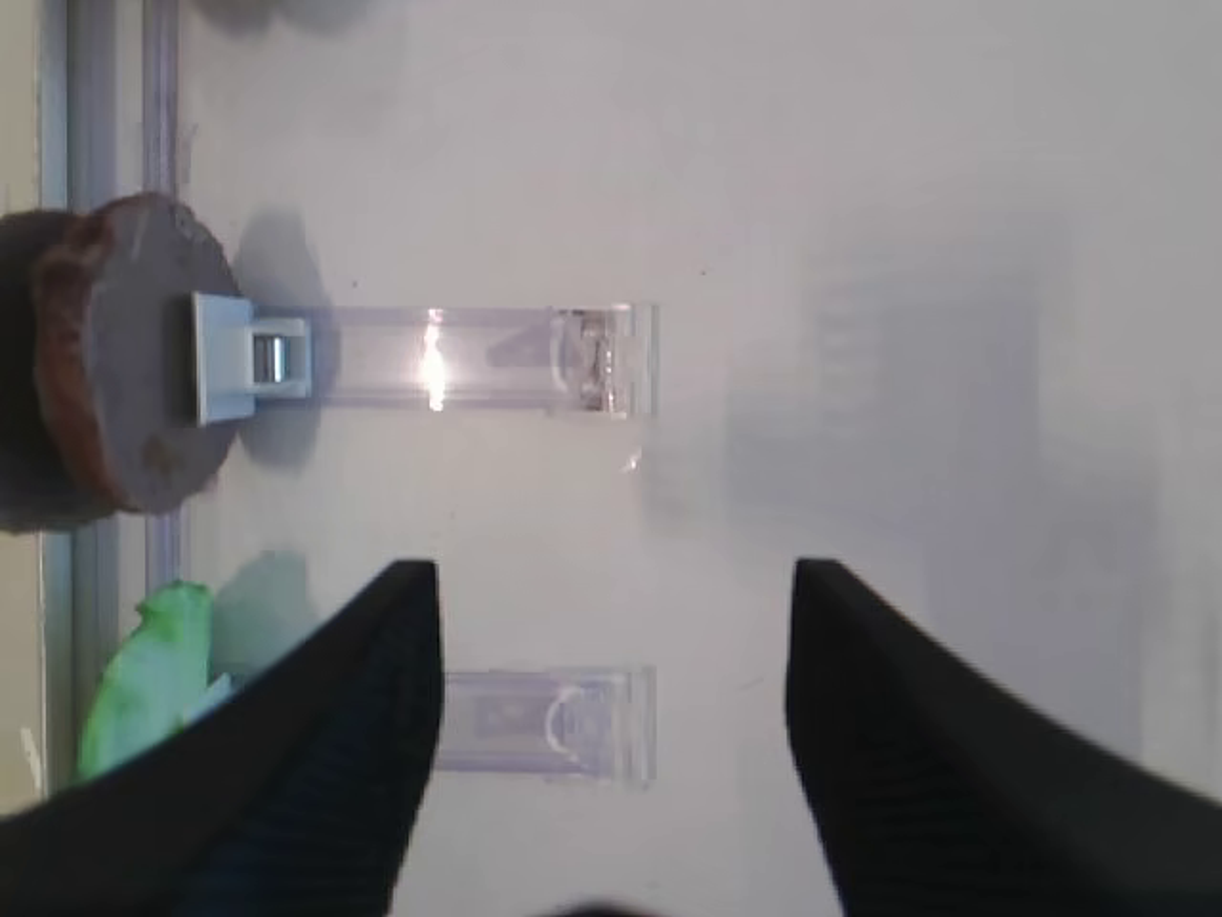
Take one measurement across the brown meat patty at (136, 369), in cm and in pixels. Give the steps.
Actual span ≈ 8.6 cm
Edges: (136, 195), (136, 511)
Span in pixels = 511 - 195 = 316 px
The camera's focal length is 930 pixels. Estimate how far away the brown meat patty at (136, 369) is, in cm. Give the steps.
Depth = focal length * actual span / span in pixels = 930 * 8.6 / 316 = 25.3 cm
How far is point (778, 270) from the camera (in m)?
0.315
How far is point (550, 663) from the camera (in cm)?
32.8
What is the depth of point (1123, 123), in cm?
30.7
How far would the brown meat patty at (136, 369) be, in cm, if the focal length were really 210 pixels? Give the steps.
Depth = focal length * actual span / span in pixels = 210 * 8.6 / 316 = 5.7 cm
